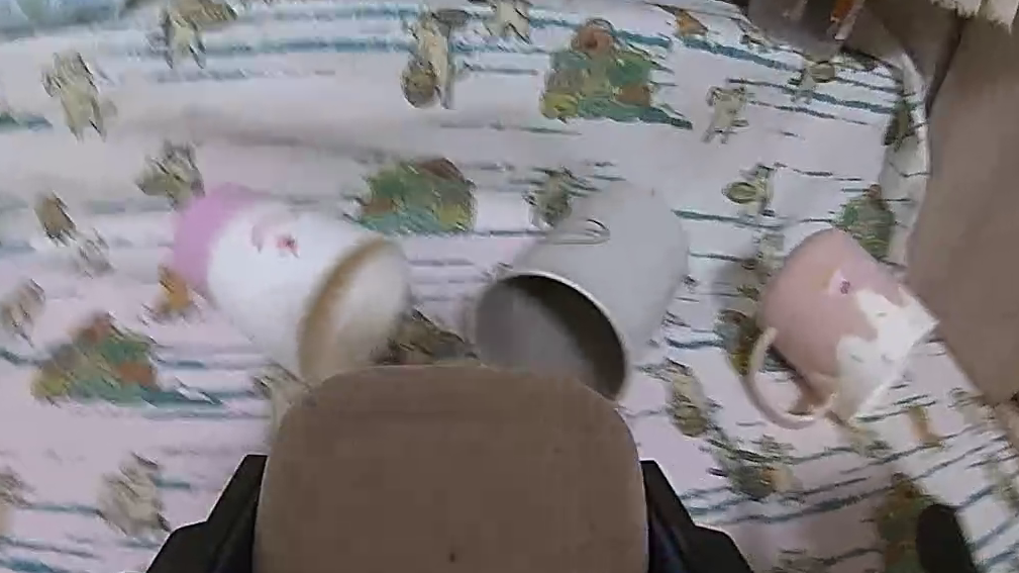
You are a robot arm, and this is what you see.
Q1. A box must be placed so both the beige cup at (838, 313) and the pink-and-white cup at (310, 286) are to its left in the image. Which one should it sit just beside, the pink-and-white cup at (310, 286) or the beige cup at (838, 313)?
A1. the beige cup

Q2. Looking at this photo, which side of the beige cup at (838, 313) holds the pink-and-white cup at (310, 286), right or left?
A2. left

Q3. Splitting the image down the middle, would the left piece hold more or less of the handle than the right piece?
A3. less

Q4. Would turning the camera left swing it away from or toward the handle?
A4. away from

